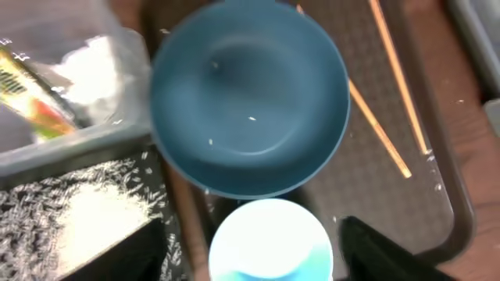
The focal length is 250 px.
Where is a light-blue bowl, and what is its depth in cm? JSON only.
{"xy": [269, 243], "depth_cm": 28.1}
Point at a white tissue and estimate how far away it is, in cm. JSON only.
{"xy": [89, 63], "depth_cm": 26.4}
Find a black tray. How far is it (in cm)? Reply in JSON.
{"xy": [70, 211], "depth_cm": 28.7}
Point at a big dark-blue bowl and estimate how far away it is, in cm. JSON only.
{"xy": [250, 101], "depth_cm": 29.5}
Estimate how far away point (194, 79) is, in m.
0.286
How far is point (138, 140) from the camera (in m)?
0.281
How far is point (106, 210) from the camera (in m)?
0.287
